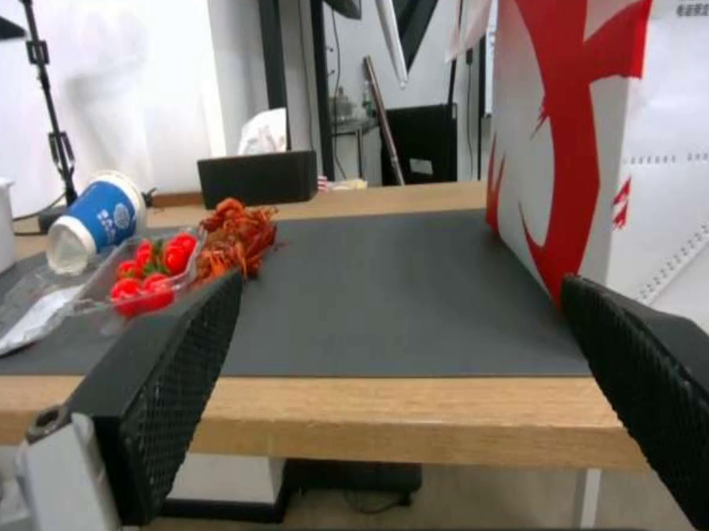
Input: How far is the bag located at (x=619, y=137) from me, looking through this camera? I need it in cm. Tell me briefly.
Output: The depth of the bag located at (x=619, y=137) is 21 centimetres.
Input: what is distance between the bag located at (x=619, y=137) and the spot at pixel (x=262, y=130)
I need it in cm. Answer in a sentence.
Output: Measured point to point, the bag located at (x=619, y=137) and the spot at pixel (x=262, y=130) are 72 centimetres apart.
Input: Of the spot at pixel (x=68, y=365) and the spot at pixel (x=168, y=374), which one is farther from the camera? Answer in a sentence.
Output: Between the spot at pixel (x=168, y=374) and the spot at pixel (x=68, y=365), the object deeper in the scene is the spot at pixel (x=68, y=365).
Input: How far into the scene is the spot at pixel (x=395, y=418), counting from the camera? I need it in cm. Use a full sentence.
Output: The distance between the camera and the spot at pixel (x=395, y=418) comes out to 22 centimetres.
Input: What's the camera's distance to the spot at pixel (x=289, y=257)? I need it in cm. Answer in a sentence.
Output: The spot at pixel (x=289, y=257) is at a depth of 50 centimetres.
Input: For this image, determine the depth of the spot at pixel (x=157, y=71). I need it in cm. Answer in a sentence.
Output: The spot at pixel (x=157, y=71) has a depth from the camera of 85 centimetres.
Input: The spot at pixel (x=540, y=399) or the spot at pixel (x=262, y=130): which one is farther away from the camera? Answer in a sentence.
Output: Comparing the spot at pixel (x=262, y=130) and the spot at pixel (x=540, y=399), the more distant object is the spot at pixel (x=262, y=130).
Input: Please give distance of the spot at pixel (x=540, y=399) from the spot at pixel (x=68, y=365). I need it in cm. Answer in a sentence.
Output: The segment joining the spot at pixel (x=540, y=399) and the spot at pixel (x=68, y=365) has a length of 35 centimetres.
